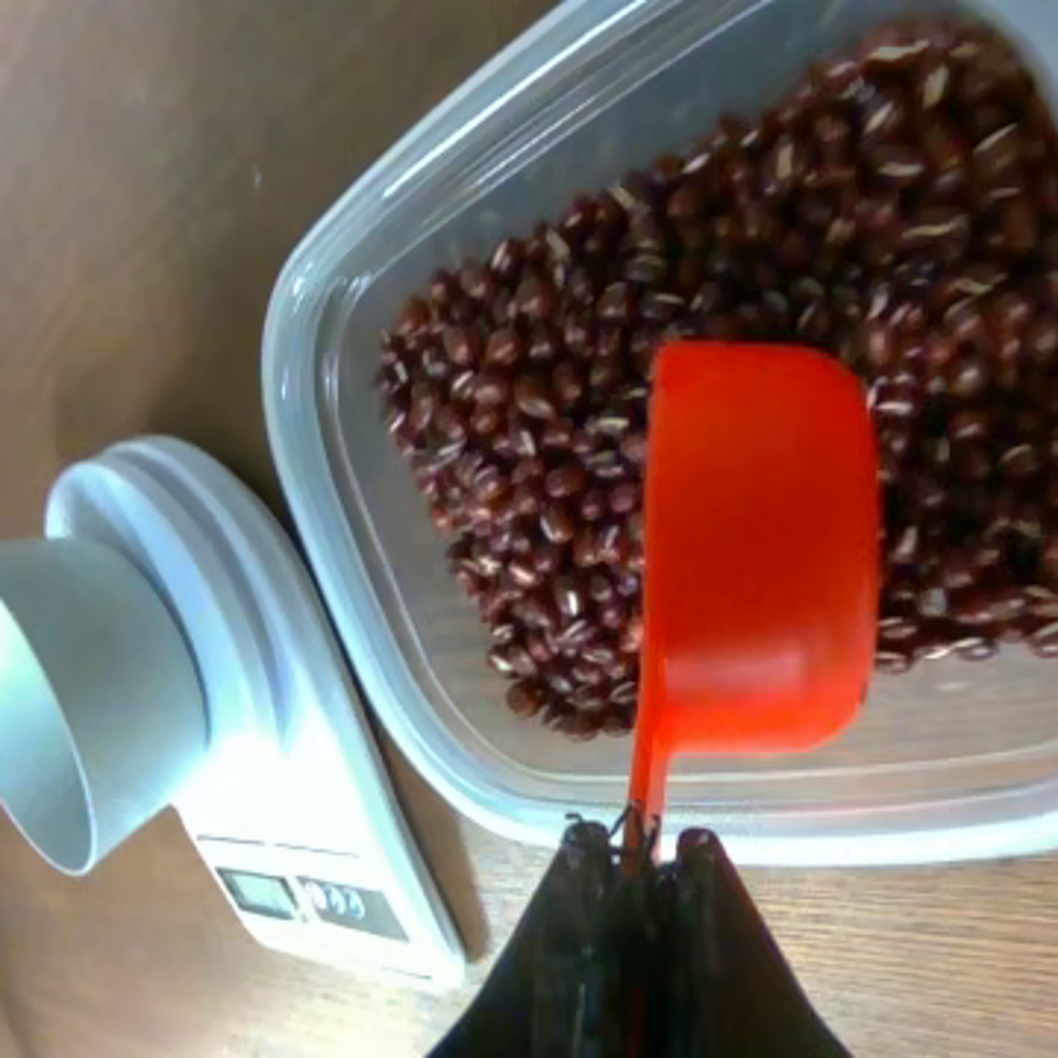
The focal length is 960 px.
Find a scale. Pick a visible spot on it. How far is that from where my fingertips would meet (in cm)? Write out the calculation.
Where the fingertips would meet: at (656, 877), depth ≈ 9.5 cm
Scale: at (286, 803), depth ≈ 35.0 cm
Forward = object depth − fingertip depth = 35.0 − 9.5 = 25.5 cm
Right of the fingertips ≈ -13.7 cm
Down from the fingertips ≈ 6.7 cm
Straight-line distance = √(forward² + right² + down²) = √(25.5² + (-13.7)² + 6.7²) = 29.7 cm
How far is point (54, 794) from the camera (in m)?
0.35
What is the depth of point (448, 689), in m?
0.19
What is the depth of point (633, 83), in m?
0.13
